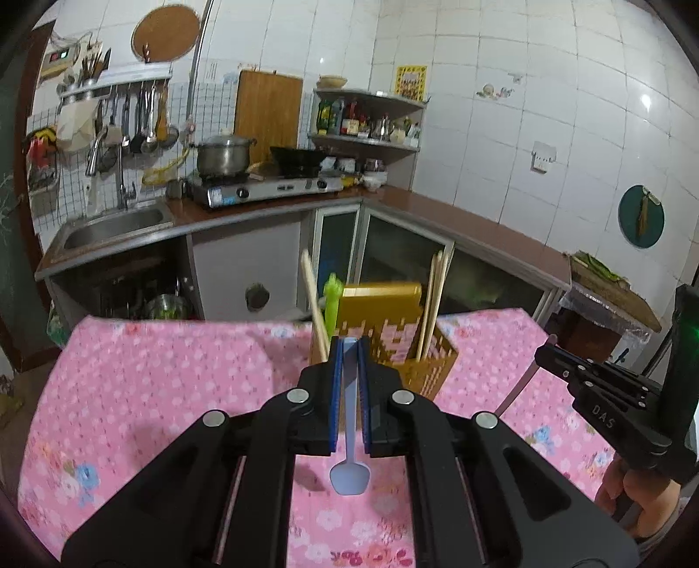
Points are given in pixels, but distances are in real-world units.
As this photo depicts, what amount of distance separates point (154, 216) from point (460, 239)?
127.6 cm

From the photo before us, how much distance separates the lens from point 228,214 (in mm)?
914

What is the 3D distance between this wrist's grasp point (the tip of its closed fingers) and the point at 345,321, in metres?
0.174

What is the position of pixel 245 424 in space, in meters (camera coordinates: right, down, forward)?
(-0.032, 0.045, 0.071)

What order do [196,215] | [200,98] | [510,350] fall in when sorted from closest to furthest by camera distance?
1. [510,350]
2. [196,215]
3. [200,98]

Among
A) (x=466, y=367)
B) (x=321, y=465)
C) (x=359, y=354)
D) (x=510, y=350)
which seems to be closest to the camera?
(x=359, y=354)

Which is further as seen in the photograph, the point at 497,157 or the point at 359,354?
the point at 497,157

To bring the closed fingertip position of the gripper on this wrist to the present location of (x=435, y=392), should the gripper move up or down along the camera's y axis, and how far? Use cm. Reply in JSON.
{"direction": "down", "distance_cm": 10.8}

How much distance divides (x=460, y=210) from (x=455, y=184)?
0.626 feet

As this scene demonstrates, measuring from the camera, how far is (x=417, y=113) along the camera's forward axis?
1.561 metres

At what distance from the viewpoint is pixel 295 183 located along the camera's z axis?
1.145 meters

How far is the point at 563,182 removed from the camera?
108.8 cm

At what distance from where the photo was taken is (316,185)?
4.063 ft

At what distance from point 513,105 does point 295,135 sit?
1380mm

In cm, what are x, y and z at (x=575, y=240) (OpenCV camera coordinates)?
(128.9, -21.7, 112.6)

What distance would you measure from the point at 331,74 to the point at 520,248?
163.0cm

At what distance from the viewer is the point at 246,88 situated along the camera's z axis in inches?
45.06

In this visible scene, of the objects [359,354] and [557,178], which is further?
[557,178]

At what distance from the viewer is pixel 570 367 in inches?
5.78

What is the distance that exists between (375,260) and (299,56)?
4.607ft

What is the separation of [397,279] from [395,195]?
0.539 m

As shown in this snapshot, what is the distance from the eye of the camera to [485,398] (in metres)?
0.365

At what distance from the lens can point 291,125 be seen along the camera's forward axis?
147.2 centimetres

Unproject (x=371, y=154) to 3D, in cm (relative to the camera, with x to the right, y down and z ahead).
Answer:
(16.0, -91.7, 184.5)

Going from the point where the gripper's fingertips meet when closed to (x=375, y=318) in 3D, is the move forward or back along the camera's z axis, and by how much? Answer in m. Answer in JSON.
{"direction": "forward", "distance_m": 0.184}

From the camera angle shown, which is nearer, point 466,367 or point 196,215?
point 466,367

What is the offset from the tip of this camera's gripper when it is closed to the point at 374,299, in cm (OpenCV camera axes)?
(2.8, -1.1, 16.9)
